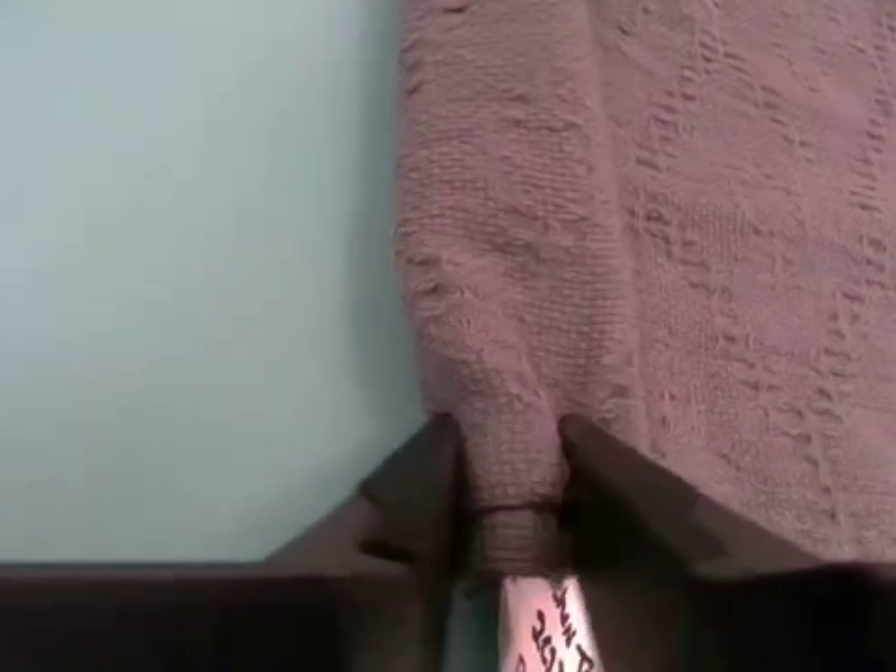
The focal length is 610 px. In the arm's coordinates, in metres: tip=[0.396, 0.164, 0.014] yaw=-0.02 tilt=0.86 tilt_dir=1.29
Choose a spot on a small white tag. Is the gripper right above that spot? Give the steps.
Small white tag: pixel (547, 643)
Spot straight below the gripper: (502, 441)
Gap right in the image ≈ 0.005 m
Gap up in the image ≈ -0.033 m
Image right, in the arm's axes = (cos(yaw), sin(yaw)) = (cos(-0.02), sin(-0.02)) = (1.000, -0.020)
Image up, in the arm's axes = (-sin(yaw), cos(yaw)) = (0.020, 1.000)
Move = gap right × image right + gap up × image up = 0.005 × (1.000, -0.020) + (-0.033) × (0.020, 1.000) = (0.004, -0.033) m
Target = tip + move = (0.396, 0.164) + (0.004, -0.033) = (0.400, 0.131) m
Length of the move = √(0.004² + (-0.033)²) = 0.033 m
Lined up (within 0.02 m)? 0.033 ≥ 0.02, so no
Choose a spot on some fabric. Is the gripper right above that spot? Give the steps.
Fabric: pixel (717, 226)
Spot straight below the gripper: (502, 441)
Gap right in the image ≈ 0.057 m
Gap up in the image ≈ 0.057 m
Image right, in the arm's axes = (cos(yaw), sin(yaw)) = (cos(-0.02), sin(-0.02)) = (1.000, -0.020)
Image up, in the arm's axes = (-sin(yaw), cos(yaw)) = (0.020, 1.000)
Move = gap right × image right + gap up × image up = 0.057 × (1.000, -0.020) + 0.057 × (0.020, 1.000) = (0.058, 0.056) m
Target = tip + move = (0.396, 0.164) + (0.058, 0.056) = (0.454, 0.220) m
Length of the move = √(0.058² + 0.056²) = 0.081 m
Lined up (within 0.02 m)? 0.081 ≥ 0.02, so no
